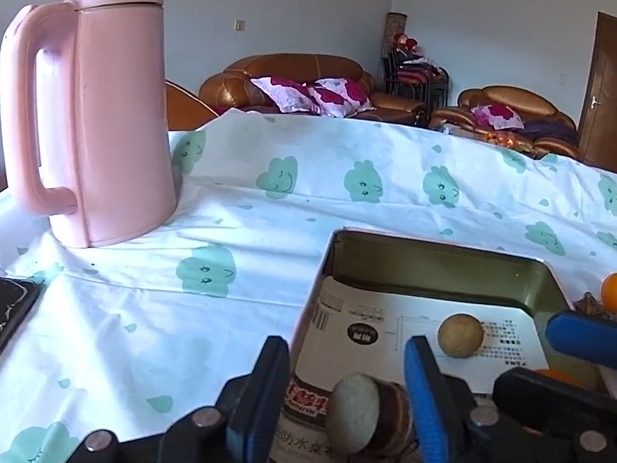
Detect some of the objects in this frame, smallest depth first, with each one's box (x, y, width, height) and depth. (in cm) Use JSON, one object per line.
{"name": "brown ball", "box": [437, 314, 47, 44], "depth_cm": 20.0}
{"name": "brown leather sofa", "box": [198, 53, 227, 72], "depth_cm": 228.6}
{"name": "pink and white pillow", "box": [250, 77, 71, 38], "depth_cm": 231.1}
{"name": "pink and white pillow", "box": [308, 78, 65, 40], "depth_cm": 279.1}
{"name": "pink and white pillow", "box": [472, 104, 52, 26], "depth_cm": 321.8}
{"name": "brown leather sofa", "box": [429, 86, 153, 75], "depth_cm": 336.5}

